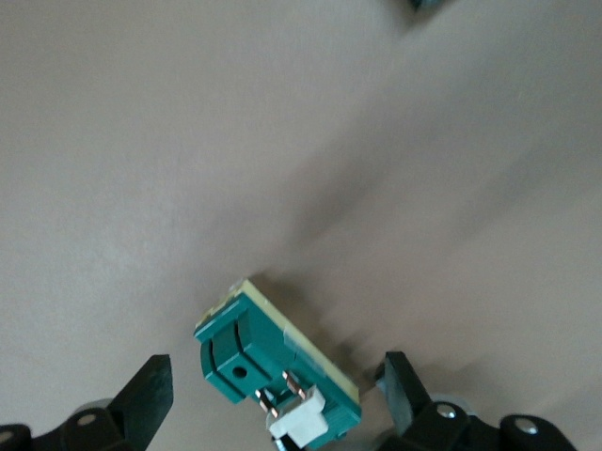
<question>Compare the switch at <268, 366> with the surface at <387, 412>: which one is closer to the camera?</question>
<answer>The switch at <268, 366>.</answer>
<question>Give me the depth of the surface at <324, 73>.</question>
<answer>Around 19.8 cm.</answer>
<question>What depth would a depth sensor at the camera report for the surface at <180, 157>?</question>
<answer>Around 21.7 cm.</answer>
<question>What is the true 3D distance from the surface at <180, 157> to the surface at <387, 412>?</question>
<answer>Around 23.6 cm.</answer>
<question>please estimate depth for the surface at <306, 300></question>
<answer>Around 24.5 cm.</answer>
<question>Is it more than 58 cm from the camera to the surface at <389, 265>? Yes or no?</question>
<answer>No.</answer>
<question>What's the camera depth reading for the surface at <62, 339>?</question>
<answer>Around 26.5 cm.</answer>
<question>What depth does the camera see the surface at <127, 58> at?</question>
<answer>Around 20.0 cm.</answer>
